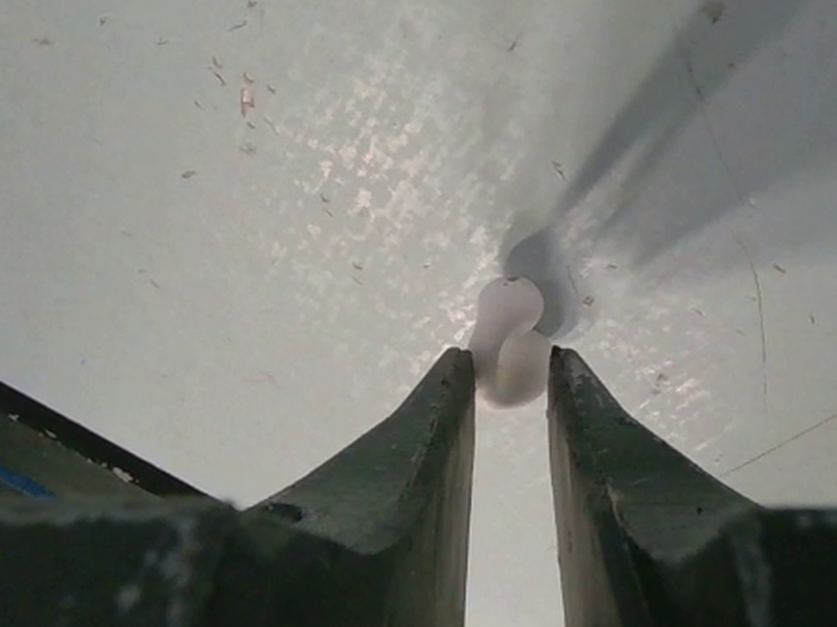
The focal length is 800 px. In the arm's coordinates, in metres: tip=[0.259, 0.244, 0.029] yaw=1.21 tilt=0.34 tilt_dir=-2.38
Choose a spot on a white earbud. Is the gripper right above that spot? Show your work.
White earbud: pixel (513, 327)
Spot straight below the gripper: (536, 300)
Gap right in the picture ≈ -0.004 m
Gap up in the picture ≈ -0.009 m
Picture right, in the arm's axes = (cos(yaw), sin(yaw)) = (cos(1.21), sin(1.21)) = (0.353, 0.936)
Picture up, in the arm's axes = (-sin(yaw), cos(yaw)) = (-0.936, 0.353)
Move = gap right · picture right + gap up · picture up = -0.004 · (0.353, 0.936) + (-0.009) · (-0.936, 0.353) = (0.007, -0.007) m
New position = tip + move = (0.259, 0.244) + (0.007, -0.007) = (0.266, 0.237) m
Length of the move = √(0.007² + (-0.007)²) = 0.010 m
Lined up (within 0.02 m)? 0.010 < 0.02, so yes
